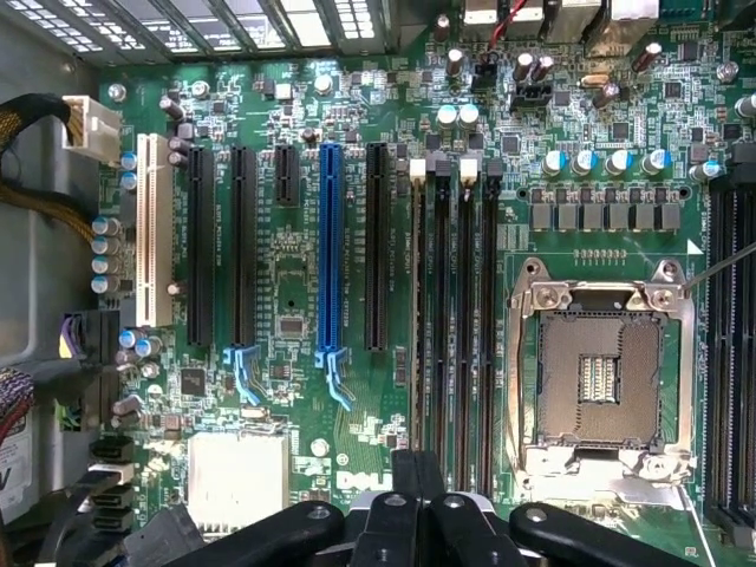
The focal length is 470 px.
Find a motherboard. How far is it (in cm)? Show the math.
Position in the image: (440, 247)
Edge pixels: (93, 287), (745, 287)
Size in pixels = 745 − 93 = 652 px
Real size ≈ 28.4 cm
Depth = focal length × real size ÷ size in pixels = 470 × 28.4 ÷ 652 = 20.5 cm
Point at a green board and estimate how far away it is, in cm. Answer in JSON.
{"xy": [386, 99], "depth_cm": 20.8}
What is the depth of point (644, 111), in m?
0.196
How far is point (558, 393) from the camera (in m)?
0.200
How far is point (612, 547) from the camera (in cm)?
8.3
